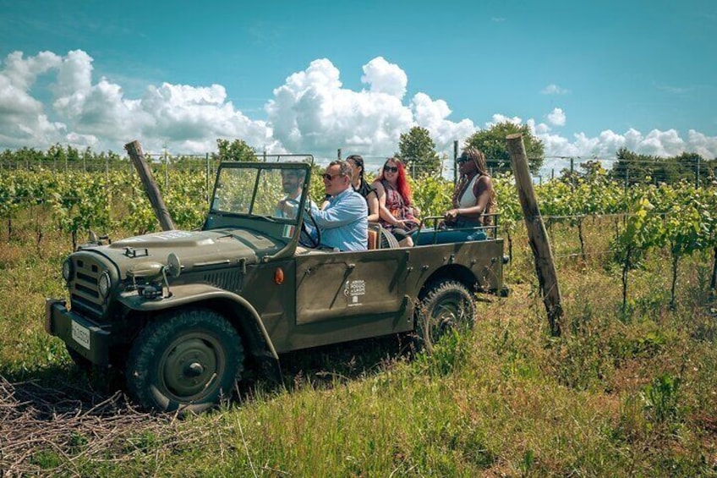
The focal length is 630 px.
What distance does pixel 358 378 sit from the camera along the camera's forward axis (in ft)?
18.9

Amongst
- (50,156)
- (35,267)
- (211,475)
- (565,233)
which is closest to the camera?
(211,475)

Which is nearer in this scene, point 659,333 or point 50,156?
point 659,333

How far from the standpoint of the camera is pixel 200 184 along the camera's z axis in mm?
18672

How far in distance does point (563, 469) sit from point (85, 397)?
3627mm

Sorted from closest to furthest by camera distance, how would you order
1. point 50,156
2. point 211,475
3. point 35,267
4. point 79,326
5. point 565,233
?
point 211,475 → point 79,326 → point 35,267 → point 565,233 → point 50,156

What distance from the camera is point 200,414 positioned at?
15.1 ft

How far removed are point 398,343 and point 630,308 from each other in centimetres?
287

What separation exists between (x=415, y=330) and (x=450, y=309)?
0.50 meters

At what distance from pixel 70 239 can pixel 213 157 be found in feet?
26.0

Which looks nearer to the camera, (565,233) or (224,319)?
(224,319)

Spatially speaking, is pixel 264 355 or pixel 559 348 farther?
pixel 559 348

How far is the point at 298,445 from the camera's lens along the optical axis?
3.95m

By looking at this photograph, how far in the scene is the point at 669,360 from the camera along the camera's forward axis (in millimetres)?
5527

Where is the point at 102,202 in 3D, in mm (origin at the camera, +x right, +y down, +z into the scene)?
(-5296, -753, 13086)

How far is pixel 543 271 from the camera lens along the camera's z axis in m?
6.43

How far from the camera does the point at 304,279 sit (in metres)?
5.17

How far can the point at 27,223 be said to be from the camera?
16.0 meters

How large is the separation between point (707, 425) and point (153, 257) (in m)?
4.37

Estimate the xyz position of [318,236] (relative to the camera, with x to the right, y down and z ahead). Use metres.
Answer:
(-0.36, -0.02, 5.73)

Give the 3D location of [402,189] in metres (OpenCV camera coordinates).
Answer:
(0.53, -0.60, 7.67)

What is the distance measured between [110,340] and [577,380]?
12.6 feet

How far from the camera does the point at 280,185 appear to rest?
554 centimetres
